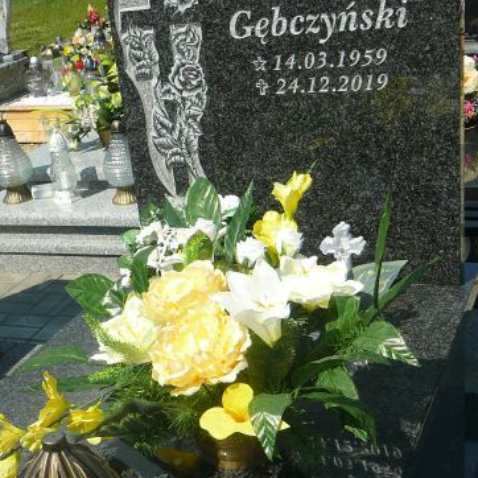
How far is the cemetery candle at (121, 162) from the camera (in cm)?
369.3
